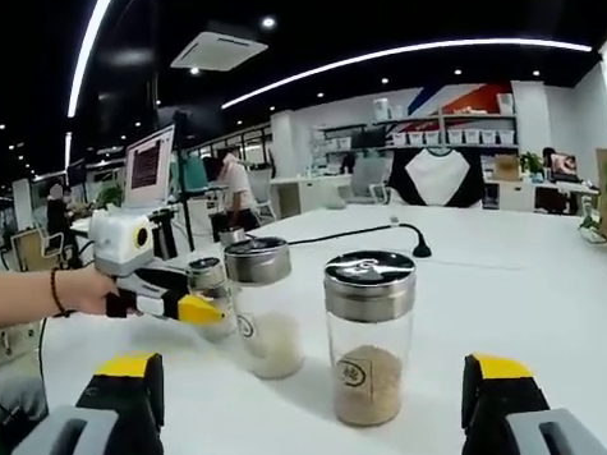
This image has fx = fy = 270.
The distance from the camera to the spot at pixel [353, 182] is 143.2 inches.
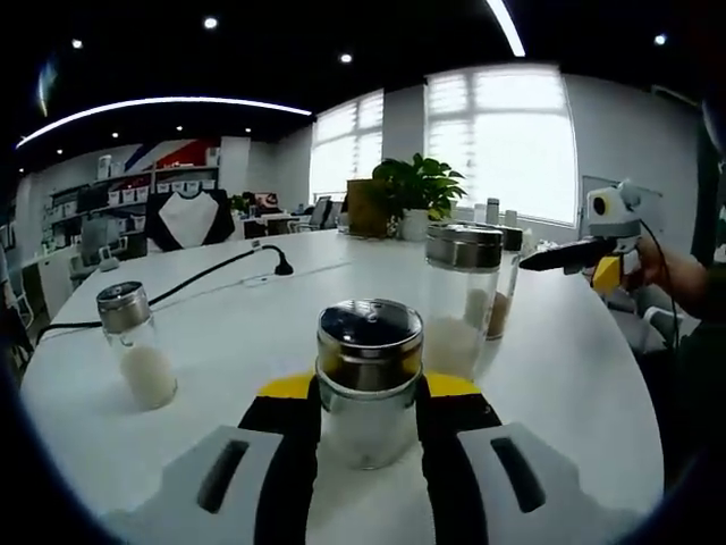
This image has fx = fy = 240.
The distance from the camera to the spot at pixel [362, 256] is 24.6 inches.
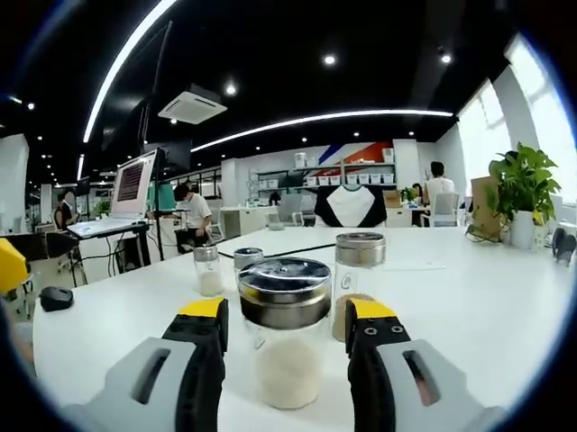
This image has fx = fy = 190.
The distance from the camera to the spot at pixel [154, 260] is 64.2 inches.
